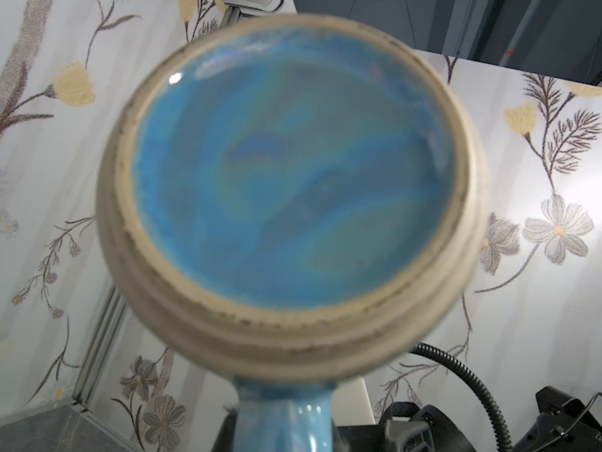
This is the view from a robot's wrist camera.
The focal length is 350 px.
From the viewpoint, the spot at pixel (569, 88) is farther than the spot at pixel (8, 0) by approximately 24.1 centimeters.
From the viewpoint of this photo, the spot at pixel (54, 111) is 56.4 centimeters away.
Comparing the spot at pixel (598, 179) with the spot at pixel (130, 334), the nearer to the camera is the spot at pixel (598, 179).
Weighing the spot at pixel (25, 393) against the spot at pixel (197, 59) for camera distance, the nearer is the spot at pixel (197, 59).
